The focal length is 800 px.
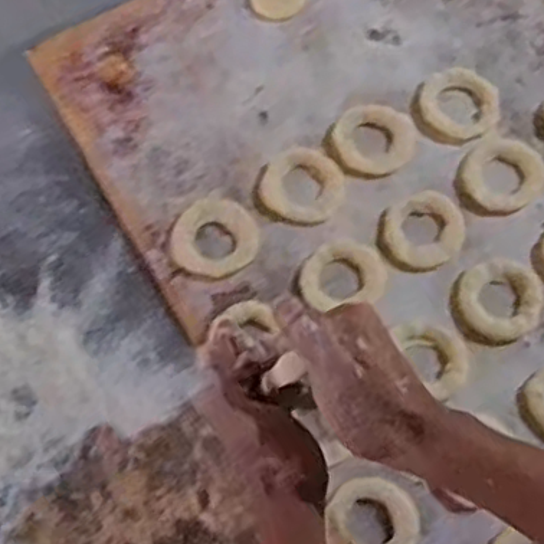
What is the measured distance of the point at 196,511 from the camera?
56.6cm

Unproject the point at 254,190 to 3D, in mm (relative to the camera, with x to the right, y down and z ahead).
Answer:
(-14, -64, 632)

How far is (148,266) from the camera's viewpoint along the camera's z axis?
0.623 metres

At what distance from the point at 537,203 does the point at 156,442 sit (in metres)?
0.345

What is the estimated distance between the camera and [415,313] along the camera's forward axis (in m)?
0.601

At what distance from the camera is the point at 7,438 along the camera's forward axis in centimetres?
58.1

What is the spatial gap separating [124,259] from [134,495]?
180mm

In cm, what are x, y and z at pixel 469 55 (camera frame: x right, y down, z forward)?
(16.9, -18.4, 68.0)

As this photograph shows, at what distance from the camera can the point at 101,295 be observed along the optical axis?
0.621 metres

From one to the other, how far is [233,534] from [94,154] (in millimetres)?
316

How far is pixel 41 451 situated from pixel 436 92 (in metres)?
0.415

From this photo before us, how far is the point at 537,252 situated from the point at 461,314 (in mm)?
82

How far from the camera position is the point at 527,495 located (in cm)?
42.6

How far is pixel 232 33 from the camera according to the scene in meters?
0.684

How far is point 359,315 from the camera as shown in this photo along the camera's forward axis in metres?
0.435

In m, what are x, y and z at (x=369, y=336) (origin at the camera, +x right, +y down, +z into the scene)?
(0.052, 0.035, 0.431)

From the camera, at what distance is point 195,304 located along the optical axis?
60.9cm

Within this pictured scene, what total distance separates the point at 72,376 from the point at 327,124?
28.4 centimetres
